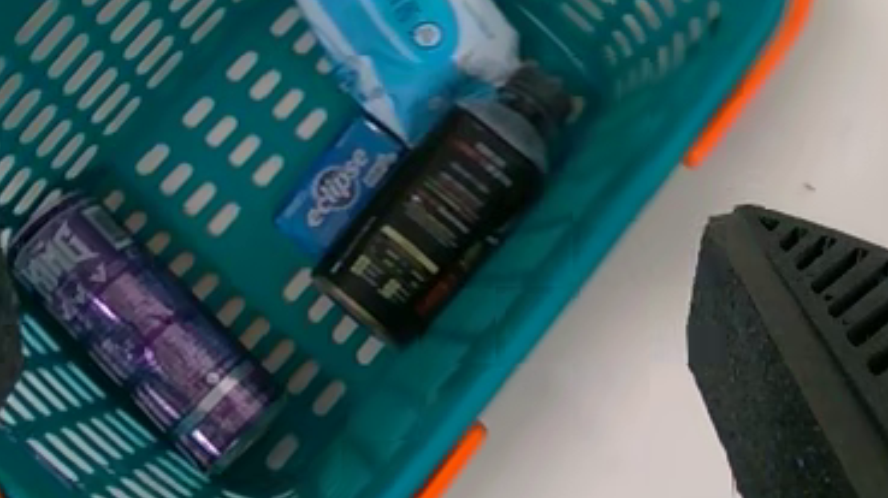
Prompt: If I poke the basket at 107,37 on its right side, will it slide toward the centre of the photo?
Response: No

Prompt: The basket at 107,37 would end up on which side, left or right, if the picture were turned through 180°?
Response: Right

